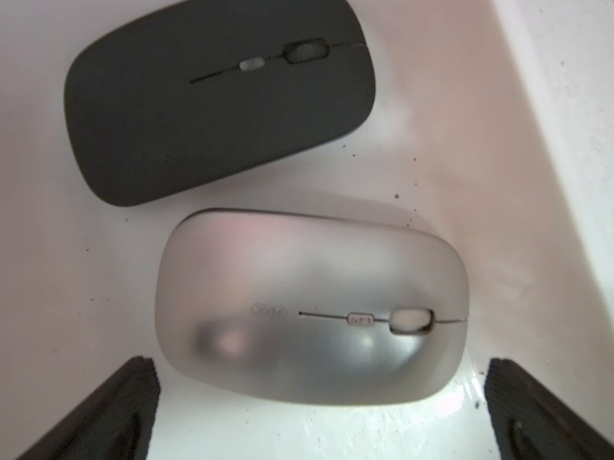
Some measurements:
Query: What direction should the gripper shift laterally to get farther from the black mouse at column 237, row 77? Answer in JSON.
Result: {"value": "right"}
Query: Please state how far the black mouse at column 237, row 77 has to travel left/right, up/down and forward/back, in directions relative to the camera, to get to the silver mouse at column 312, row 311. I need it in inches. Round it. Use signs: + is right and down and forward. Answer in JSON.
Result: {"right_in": 1, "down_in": 3, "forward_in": 0}
